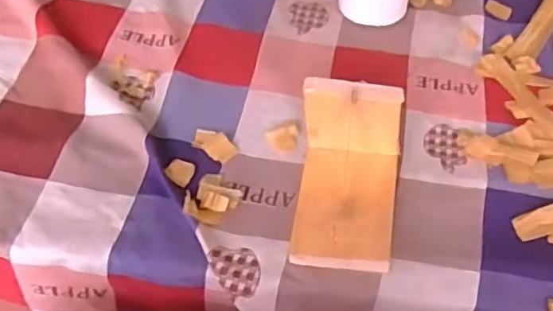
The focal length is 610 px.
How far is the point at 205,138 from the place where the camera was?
1.749ft

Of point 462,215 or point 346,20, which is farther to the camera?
point 346,20

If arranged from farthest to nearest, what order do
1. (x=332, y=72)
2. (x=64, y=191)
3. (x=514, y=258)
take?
(x=332, y=72), (x=64, y=191), (x=514, y=258)

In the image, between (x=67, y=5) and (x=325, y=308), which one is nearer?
(x=325, y=308)

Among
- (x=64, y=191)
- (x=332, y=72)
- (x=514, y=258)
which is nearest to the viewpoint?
(x=514, y=258)

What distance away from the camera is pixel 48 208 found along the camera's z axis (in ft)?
1.63

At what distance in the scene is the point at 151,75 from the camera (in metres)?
0.58

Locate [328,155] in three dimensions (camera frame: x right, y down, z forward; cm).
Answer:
(4.4, 0.0, 50.1)

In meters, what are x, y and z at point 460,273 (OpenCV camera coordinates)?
(0.140, 0.090, 0.448)

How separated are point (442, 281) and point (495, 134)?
0.15m

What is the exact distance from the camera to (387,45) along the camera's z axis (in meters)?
0.60

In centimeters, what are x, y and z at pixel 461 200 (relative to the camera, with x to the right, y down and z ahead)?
(15.4, 3.8, 49.1)

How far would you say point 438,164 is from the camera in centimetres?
51.0

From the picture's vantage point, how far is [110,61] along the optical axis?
0.59 meters

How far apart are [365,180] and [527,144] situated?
0.15m

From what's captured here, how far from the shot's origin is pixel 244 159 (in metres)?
0.53

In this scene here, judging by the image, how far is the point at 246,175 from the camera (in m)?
0.52

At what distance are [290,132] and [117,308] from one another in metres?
0.21

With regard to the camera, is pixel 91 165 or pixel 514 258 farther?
pixel 91 165

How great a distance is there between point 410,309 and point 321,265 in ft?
0.26

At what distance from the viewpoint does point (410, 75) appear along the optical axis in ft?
1.89

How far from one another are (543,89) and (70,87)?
0.44 metres

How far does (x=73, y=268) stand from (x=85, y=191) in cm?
6.4
